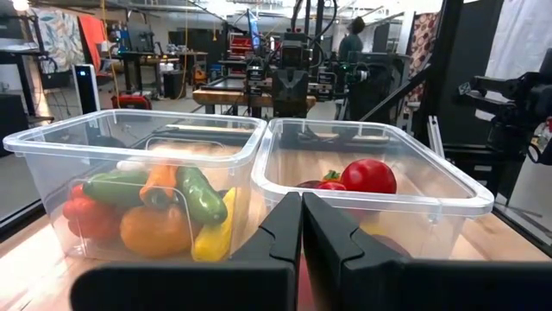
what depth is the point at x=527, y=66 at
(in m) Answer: Approximately 2.139m.
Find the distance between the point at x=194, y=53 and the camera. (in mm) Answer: Approximately 5225mm.
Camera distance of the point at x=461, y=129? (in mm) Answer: Approximately 3005mm.
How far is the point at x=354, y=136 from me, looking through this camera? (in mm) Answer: Approximately 426mm.
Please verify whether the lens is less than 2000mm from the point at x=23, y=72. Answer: No.
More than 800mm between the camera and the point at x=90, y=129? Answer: No.
